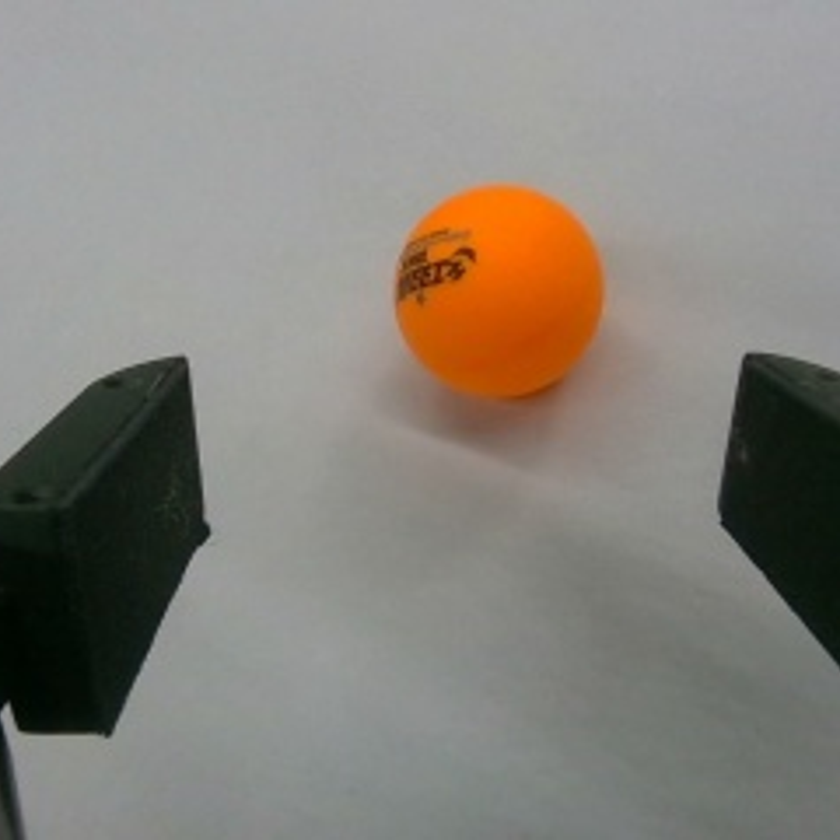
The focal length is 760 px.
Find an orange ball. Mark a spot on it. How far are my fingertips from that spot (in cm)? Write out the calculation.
Where the fingertips would meet: pixel (468, 463), depth ≈ 11.2 cm
Orange ball: pixel (498, 288), depth ≈ 12.8 cm
Ahead = object depth − fingertip depth = 12.8 − 11.2 = 1.6 cm
Right of the fingertips ≈ 0.6 cm
Down from the fingertips ≈ -2.9 cm
Distance = √(ahead² + right² + down²) = √(1.6² + 0.6² + (-2.9)²) = 3.4 cm
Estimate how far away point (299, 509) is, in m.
0.15
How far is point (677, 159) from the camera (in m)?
0.18
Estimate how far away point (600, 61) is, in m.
0.20
